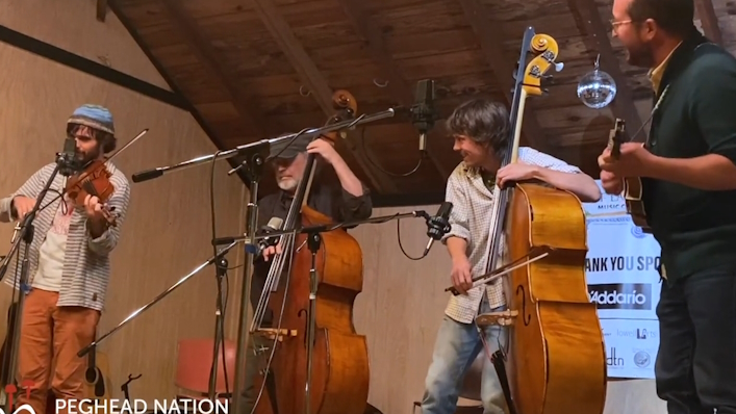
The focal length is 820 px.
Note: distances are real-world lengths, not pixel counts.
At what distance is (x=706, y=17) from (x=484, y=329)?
190cm

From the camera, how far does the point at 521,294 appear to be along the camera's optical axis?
242 centimetres

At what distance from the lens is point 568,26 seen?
4.00 meters

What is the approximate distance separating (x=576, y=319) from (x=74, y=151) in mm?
1963

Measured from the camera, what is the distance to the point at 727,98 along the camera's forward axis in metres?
1.81

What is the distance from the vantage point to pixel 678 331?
6.39 feet

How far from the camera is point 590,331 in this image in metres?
2.30

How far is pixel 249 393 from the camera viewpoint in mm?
3082

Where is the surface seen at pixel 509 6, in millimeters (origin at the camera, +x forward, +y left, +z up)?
(4064, -697, 986)

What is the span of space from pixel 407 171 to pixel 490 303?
2.39 meters

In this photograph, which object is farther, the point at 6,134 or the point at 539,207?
the point at 6,134

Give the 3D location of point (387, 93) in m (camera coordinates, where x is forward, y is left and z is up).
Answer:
(4.71, -0.11, 0.65)

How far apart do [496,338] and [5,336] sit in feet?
9.10

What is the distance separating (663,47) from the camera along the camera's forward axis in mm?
2014

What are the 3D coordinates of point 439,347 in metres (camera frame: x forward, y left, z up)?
(2.84, -0.25, -0.49)

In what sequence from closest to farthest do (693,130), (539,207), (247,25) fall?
(693,130) < (539,207) < (247,25)

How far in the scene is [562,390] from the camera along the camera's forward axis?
2.24m

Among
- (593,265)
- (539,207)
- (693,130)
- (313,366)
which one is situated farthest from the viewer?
(593,265)

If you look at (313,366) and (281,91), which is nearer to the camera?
(313,366)

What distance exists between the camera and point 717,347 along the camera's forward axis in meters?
1.77

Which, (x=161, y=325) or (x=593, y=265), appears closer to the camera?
(x=593, y=265)

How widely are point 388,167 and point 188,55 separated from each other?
1412mm

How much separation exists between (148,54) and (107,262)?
212cm
